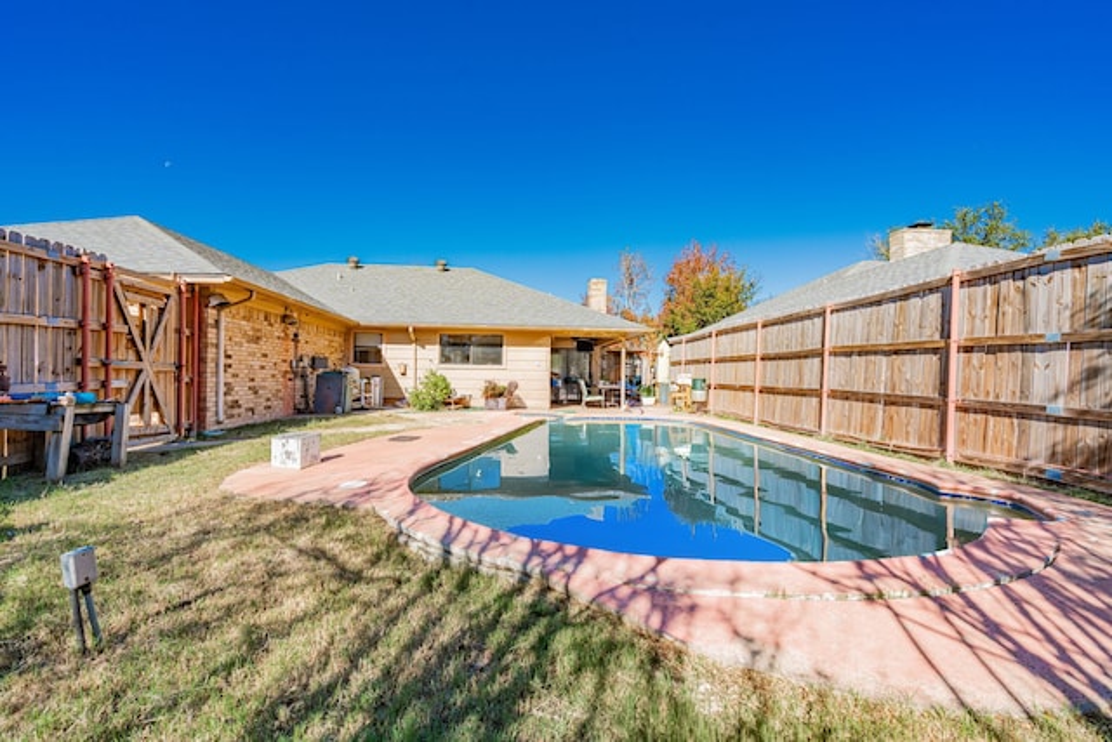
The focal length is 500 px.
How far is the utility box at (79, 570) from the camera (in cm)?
202.3
